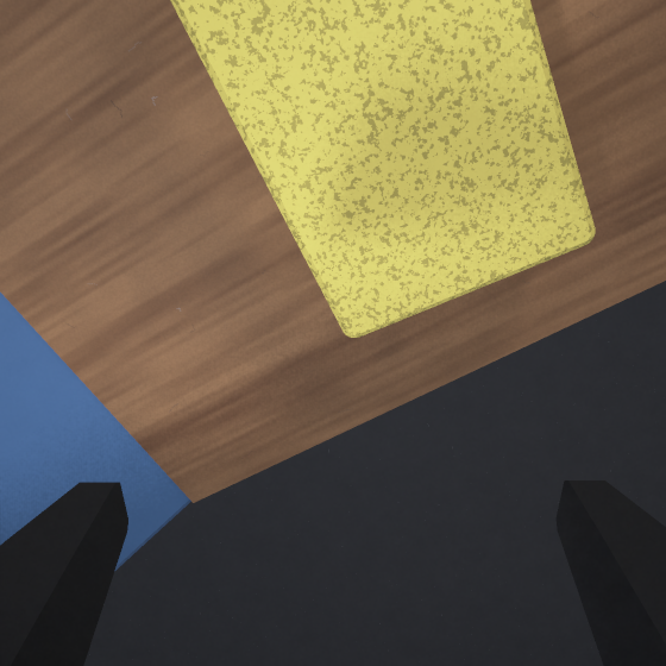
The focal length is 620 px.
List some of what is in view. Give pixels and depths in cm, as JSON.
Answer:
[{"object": "sponge", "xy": [400, 142], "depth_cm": 15.3}]

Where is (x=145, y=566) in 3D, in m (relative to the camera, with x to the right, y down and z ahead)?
(-0.465, 0.580, 1.533)

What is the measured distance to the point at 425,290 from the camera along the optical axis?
172 millimetres

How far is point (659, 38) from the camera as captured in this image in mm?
171

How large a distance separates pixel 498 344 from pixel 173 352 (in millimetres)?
115

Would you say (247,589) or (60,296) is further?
(247,589)

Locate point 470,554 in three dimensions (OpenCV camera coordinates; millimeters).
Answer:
(334, 540, 1502)

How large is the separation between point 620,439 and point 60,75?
1388mm

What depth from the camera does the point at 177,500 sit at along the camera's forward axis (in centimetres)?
25.3

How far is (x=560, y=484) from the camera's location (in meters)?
1.397

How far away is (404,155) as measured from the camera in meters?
0.155

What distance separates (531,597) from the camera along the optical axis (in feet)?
5.152

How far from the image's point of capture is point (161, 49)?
0.174 m

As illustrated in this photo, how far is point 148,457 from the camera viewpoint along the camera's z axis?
0.796 feet

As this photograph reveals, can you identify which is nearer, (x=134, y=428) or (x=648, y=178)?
(x=648, y=178)

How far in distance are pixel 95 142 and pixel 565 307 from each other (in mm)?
160

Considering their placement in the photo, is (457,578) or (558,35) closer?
(558,35)

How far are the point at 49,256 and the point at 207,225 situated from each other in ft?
0.178
